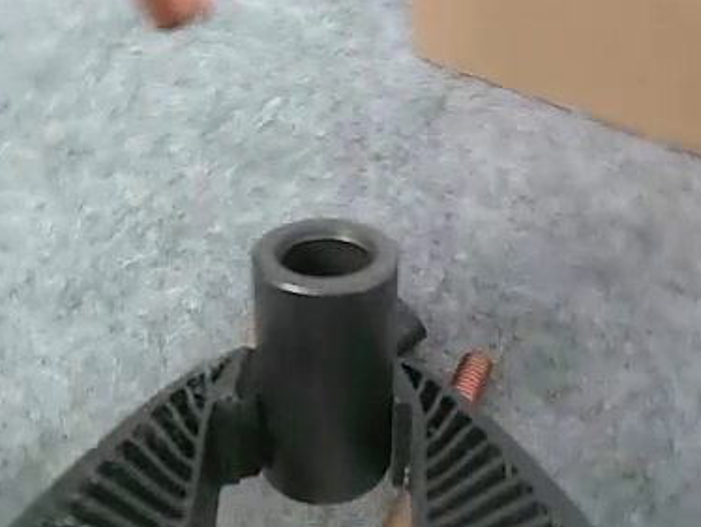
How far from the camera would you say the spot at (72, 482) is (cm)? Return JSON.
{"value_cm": 9.8}

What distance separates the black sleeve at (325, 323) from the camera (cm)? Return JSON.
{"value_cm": 11.3}

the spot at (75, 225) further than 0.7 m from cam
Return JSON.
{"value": false}

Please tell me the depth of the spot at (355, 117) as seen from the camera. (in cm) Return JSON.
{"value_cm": 31.1}

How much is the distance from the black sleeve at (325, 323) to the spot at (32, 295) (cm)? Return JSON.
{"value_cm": 20.2}

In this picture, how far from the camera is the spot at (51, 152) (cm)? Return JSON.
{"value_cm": 31.8}

